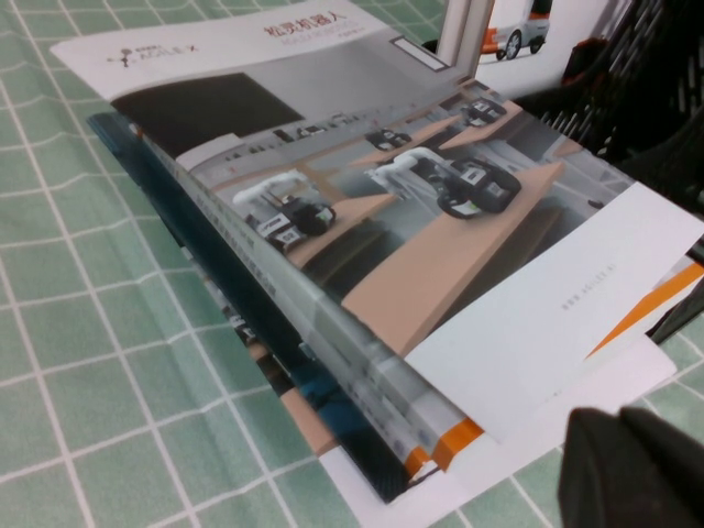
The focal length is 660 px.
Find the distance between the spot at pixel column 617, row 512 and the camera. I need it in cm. Roughly 8.1 cm.
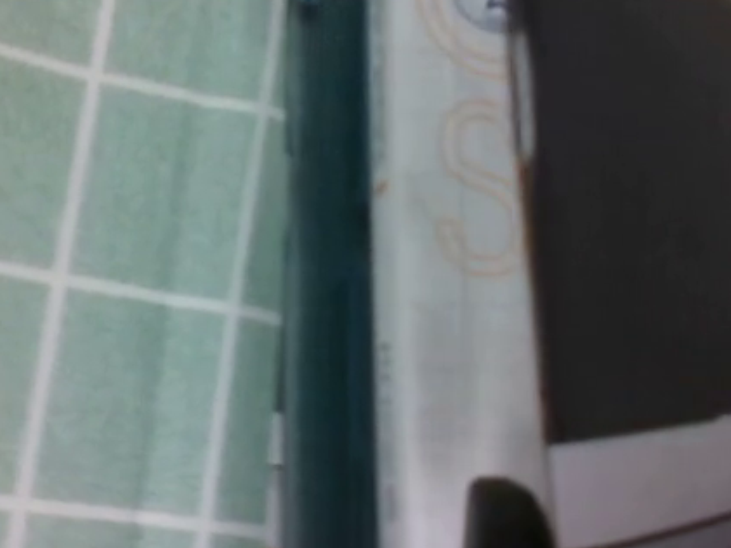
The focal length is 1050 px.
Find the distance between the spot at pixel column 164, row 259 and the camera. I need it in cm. Roughly 24.7 cm.
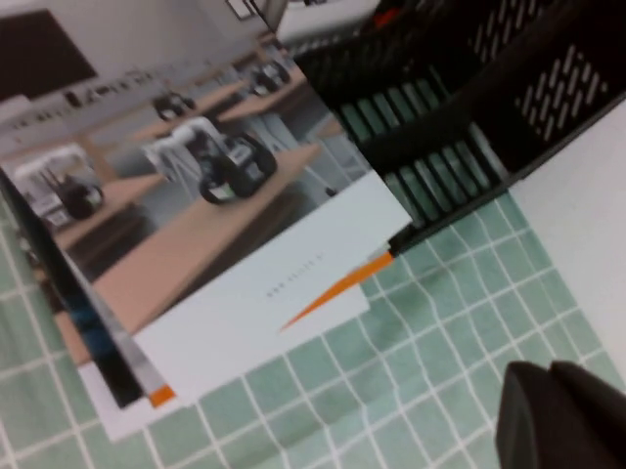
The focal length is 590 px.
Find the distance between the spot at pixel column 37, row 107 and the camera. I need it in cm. Roughly 32.8 cm.
